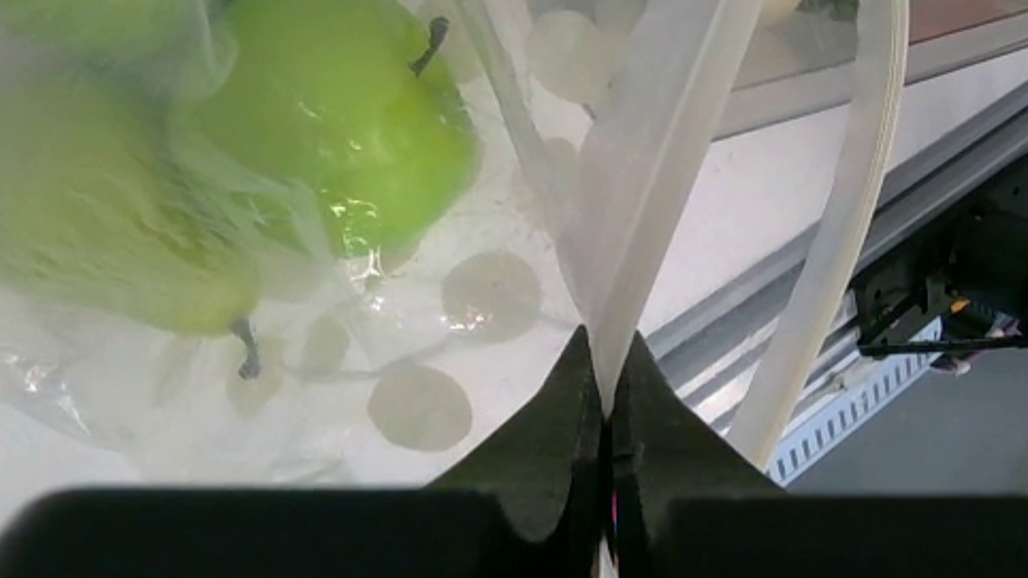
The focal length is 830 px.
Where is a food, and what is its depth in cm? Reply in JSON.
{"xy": [338, 146], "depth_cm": 24.5}
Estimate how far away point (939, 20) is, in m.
0.381
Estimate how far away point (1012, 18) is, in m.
0.392
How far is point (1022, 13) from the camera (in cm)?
39.6
